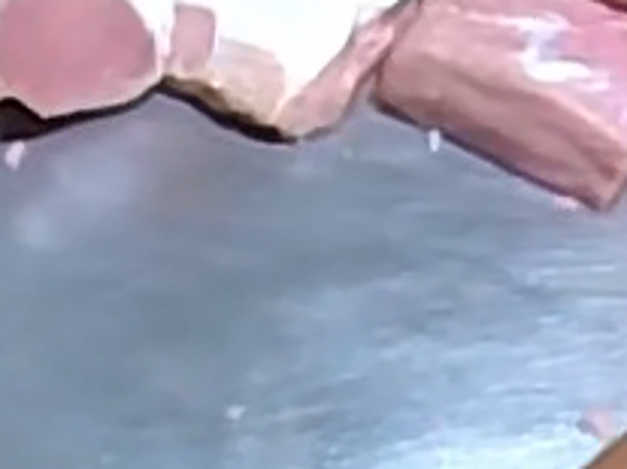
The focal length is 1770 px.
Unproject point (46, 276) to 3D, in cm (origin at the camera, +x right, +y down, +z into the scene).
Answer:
(-13.2, 2.1, 87.5)

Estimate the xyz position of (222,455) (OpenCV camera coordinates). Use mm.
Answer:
(-40, 97, 778)

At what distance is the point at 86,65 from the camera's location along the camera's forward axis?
91.2cm

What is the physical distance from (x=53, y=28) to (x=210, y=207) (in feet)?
0.397

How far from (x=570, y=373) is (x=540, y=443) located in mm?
43

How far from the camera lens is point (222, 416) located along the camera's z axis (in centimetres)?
79.6

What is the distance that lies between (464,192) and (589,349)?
11.9cm

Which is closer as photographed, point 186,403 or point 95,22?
point 186,403

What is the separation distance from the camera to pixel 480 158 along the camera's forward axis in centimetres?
91.1

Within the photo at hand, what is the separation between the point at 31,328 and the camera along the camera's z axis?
2.734 feet

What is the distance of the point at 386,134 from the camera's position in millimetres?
934

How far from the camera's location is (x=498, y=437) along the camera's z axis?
2.587 ft

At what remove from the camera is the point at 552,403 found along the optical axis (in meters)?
0.802

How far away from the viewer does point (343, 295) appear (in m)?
0.854

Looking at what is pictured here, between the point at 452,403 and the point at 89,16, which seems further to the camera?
the point at 89,16

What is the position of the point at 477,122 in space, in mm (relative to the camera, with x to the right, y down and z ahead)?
(84, -58, 910)

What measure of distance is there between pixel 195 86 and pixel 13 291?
156 millimetres

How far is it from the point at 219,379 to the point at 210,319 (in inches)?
1.58

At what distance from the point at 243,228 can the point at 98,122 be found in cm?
10.3

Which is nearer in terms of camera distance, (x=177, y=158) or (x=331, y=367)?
(x=331, y=367)

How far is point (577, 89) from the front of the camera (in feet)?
2.917
